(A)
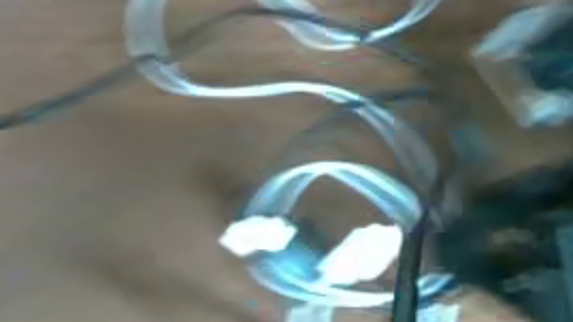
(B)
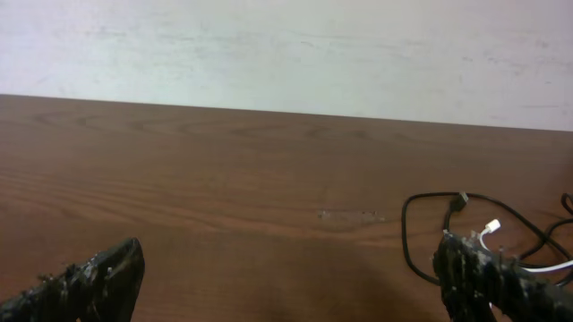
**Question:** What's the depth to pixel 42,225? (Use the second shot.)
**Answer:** ~323 mm

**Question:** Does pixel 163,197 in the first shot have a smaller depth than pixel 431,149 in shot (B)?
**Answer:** yes

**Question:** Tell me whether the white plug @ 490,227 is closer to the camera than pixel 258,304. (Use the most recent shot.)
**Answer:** no

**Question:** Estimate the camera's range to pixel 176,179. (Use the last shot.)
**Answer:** ~405 mm

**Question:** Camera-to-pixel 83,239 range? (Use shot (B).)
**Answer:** ~308 mm

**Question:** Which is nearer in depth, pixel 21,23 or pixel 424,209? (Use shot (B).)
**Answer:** pixel 424,209

